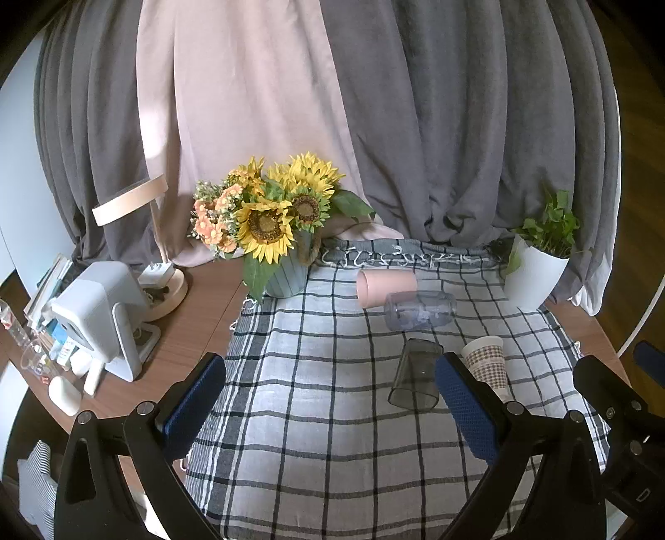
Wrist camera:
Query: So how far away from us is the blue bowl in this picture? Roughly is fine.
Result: no blue bowl in view
Query: Where in the image do you see the lamp, and how far from the camera (in mm)?
Result: <179, 289>, 511 millimetres
Query: I want to know how far the paper cup @ <486, 366> is from pixel <534, 253>. Roughly is fine.
Result: 251 millimetres
Query: For my depth test, please say which of pixel <395, 249> and pixel <231, 375> is the farther object.
Result: pixel <395, 249>
